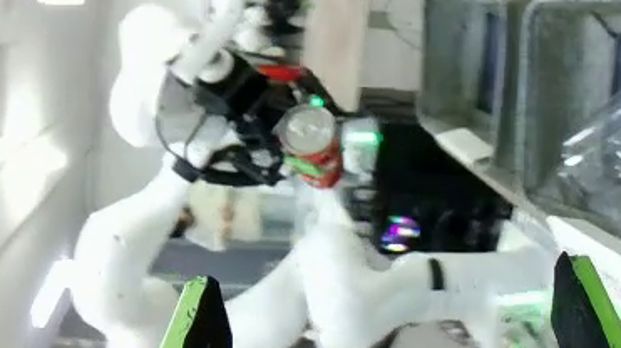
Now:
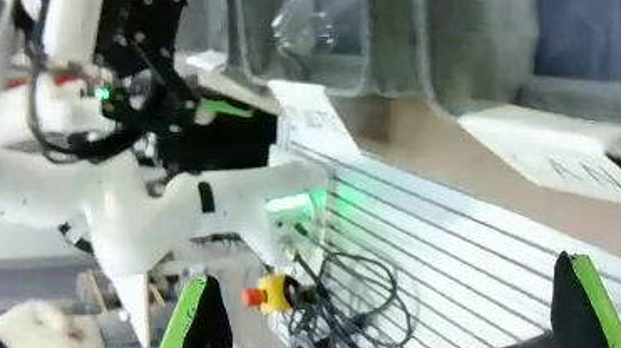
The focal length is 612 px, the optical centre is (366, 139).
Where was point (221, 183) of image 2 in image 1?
[453, 266]
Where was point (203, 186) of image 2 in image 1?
[432, 263]
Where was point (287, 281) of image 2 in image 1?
out of view
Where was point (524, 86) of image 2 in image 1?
out of view
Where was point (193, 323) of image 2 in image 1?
on the gripper
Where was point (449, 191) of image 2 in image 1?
out of view
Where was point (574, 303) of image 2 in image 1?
on the gripper
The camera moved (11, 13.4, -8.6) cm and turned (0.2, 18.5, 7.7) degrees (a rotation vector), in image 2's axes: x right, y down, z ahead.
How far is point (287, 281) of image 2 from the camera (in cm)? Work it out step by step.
Match in image 1: out of view, so can't triangulate
Depth by eye ≈ 114.2 cm
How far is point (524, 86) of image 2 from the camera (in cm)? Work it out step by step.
Match in image 1: out of view, so can't triangulate
Depth by eye ≈ 47.6 cm
